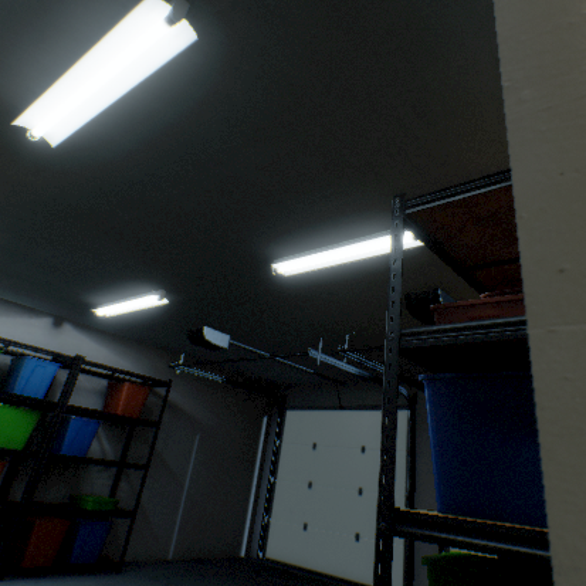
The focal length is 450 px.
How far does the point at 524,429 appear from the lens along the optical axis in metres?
1.23

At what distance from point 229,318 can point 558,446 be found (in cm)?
465

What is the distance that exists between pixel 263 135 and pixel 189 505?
240 inches

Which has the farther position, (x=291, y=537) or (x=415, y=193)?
(x=291, y=537)

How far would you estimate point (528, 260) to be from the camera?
46 centimetres

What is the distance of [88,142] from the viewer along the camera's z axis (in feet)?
7.75

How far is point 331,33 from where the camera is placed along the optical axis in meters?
1.50

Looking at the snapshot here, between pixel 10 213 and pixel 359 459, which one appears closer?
pixel 10 213

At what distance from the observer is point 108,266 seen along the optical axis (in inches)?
158

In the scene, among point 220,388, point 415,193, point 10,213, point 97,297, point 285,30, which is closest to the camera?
point 285,30

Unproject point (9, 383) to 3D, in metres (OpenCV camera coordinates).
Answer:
(-2.88, 0.88, 5.11)

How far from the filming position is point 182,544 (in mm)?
6711

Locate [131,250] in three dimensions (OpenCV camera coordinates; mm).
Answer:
(-1237, -354, 3617)

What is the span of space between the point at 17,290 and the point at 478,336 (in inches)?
200

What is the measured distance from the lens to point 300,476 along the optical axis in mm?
7314

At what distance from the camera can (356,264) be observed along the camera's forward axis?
3.27 m

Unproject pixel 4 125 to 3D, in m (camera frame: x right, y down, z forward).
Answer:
(-1.46, -0.86, 2.34)

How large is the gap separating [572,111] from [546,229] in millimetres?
152

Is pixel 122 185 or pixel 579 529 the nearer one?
pixel 579 529

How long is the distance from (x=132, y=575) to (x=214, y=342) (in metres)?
2.52

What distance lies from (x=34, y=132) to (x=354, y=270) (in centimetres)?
214

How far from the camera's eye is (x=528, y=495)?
1.20 metres

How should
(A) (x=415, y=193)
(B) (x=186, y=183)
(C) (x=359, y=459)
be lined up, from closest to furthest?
(A) (x=415, y=193) → (B) (x=186, y=183) → (C) (x=359, y=459)
